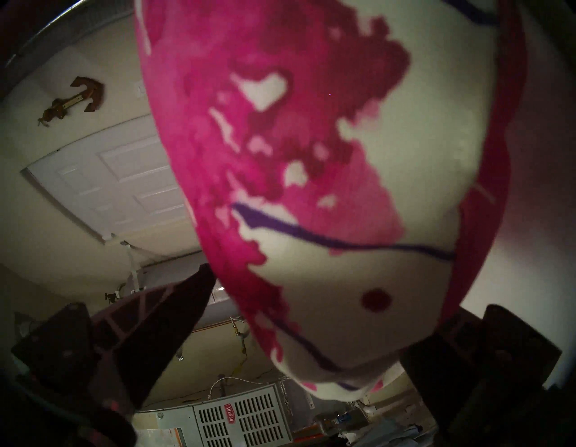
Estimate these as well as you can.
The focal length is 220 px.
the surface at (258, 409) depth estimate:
109.9 centimeters
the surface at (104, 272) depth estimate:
172.5 centimeters
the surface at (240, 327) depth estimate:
176.1 centimeters
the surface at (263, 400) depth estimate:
113.0 centimeters
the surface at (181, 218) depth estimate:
153.4 centimeters
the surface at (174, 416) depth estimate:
107.1 centimeters
